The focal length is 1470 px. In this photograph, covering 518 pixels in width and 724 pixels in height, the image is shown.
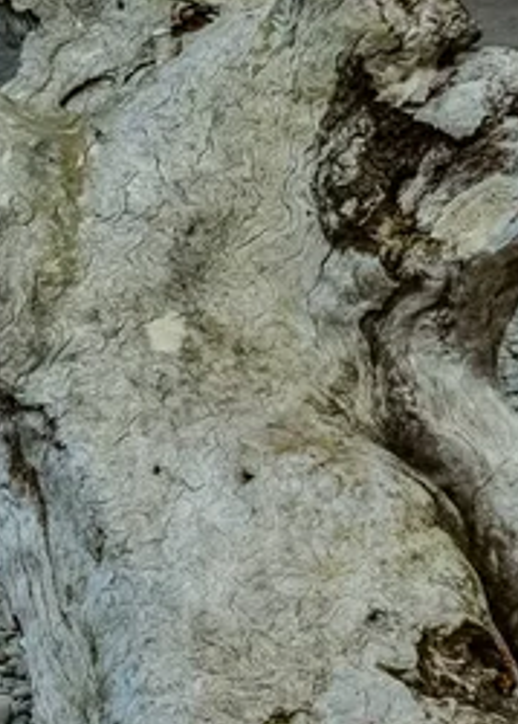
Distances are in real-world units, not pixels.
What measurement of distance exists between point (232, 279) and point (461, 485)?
2.17ft

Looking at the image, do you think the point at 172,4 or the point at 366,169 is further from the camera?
the point at 172,4

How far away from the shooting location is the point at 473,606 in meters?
2.66

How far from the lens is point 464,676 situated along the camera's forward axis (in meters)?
2.56

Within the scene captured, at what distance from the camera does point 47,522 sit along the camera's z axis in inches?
117

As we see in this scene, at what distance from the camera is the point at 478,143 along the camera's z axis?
3155 mm

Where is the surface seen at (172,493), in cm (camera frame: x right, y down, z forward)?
(-16, 25, 279)

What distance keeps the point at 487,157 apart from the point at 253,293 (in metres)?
0.59

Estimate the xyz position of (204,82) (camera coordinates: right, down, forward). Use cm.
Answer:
(-13, -66, 344)

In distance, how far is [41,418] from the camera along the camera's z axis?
2946mm

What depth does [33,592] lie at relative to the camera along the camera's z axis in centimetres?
299

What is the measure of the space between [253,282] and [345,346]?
0.81 feet

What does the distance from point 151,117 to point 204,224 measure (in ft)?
1.22

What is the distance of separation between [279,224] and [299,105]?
0.28 m

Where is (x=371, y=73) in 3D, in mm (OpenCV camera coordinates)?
(253, -644, 3259)

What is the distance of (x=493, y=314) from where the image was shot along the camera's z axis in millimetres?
3266

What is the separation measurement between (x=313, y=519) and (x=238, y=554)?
0.50 feet

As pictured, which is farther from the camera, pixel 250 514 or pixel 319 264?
pixel 319 264

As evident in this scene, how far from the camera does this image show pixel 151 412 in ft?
9.54

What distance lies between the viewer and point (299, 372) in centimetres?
306

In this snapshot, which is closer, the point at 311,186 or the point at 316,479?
the point at 316,479

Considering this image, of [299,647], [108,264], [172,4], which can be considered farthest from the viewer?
[172,4]

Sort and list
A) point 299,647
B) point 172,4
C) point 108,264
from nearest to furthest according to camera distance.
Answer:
point 299,647 → point 108,264 → point 172,4
